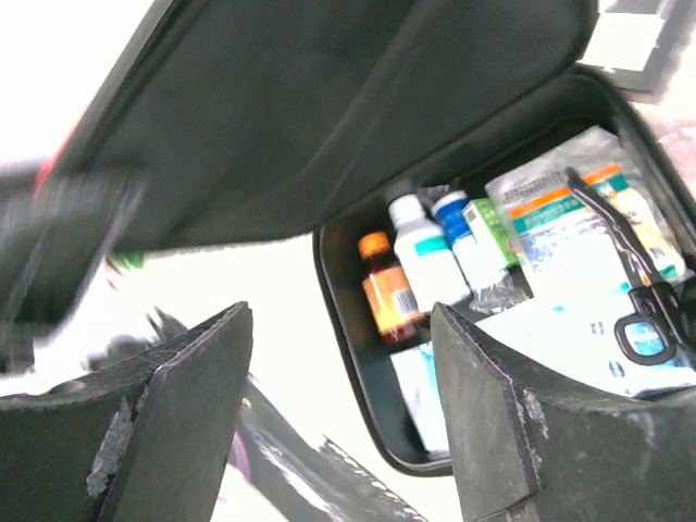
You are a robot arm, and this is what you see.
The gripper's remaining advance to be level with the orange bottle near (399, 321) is 11.4 cm.
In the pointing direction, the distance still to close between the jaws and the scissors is 7.5 cm.
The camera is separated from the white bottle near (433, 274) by 35.6 cm.
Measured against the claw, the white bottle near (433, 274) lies right.
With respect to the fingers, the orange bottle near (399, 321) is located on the right.
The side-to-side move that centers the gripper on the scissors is 19.4 cm to the right.
